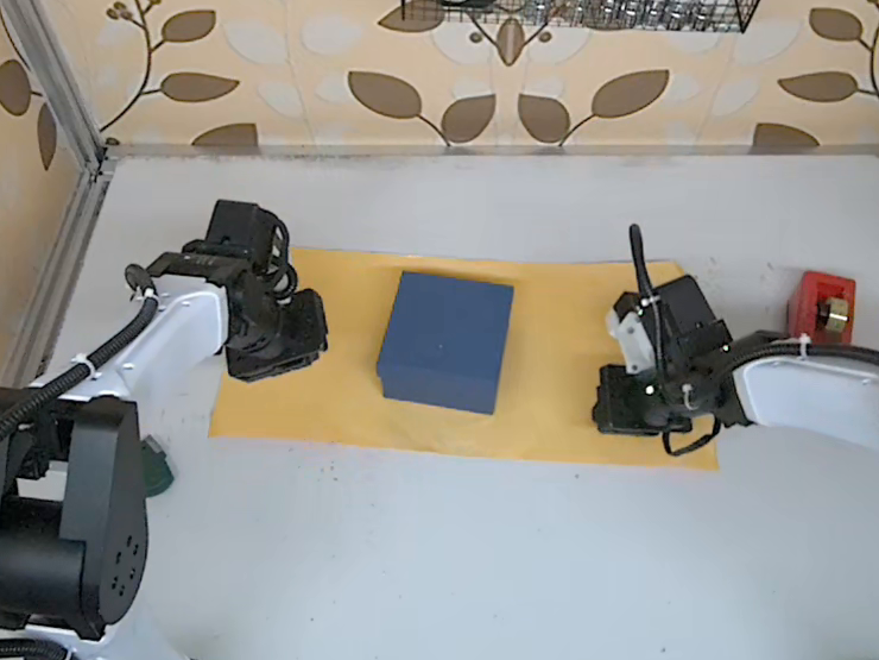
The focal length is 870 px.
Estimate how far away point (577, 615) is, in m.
0.835
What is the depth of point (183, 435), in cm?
95.9
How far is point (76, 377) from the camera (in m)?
0.522
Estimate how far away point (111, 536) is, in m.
0.475
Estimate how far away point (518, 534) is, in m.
0.885
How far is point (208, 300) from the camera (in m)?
0.642
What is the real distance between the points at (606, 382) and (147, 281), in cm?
45.3
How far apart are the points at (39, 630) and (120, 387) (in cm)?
14.8
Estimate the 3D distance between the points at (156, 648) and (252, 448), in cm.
34.2
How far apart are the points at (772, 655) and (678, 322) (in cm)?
32.9
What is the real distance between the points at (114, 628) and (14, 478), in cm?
10.6
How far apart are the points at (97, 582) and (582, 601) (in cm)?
51.9
